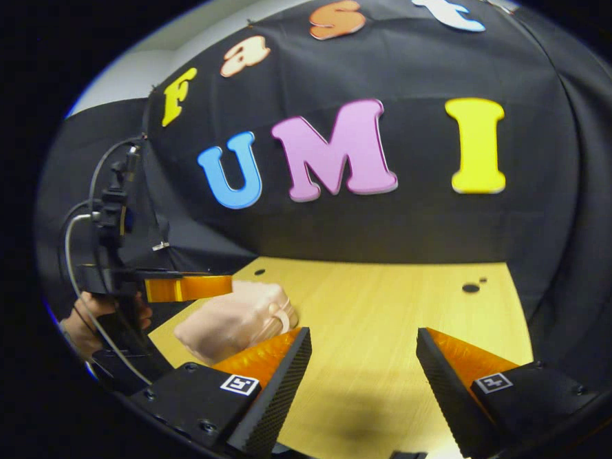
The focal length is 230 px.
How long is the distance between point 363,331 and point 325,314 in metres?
0.137

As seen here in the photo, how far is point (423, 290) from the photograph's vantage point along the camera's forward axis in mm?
558

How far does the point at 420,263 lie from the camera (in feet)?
2.159

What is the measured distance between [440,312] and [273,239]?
70.1 centimetres

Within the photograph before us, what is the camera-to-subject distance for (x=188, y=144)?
85.8cm

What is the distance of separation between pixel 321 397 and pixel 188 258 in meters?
1.008

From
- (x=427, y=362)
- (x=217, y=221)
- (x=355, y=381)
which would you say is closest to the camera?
(x=427, y=362)

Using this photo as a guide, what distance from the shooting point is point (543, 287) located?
16.79 inches

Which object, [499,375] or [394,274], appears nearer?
[499,375]

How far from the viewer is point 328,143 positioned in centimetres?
60.7

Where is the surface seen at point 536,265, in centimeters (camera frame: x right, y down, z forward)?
(76.0, 13.5, 42.5)

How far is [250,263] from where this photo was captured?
3.555 ft

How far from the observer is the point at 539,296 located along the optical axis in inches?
17.53

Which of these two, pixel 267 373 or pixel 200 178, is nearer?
pixel 267 373

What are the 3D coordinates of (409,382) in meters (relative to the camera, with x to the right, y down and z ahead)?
(0.179, 0.344, 0.297)

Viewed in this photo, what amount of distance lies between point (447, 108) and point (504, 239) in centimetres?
47.7

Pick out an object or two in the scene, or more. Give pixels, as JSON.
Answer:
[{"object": "suitcase", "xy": [236, 319]}]

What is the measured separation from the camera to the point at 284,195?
0.766 metres
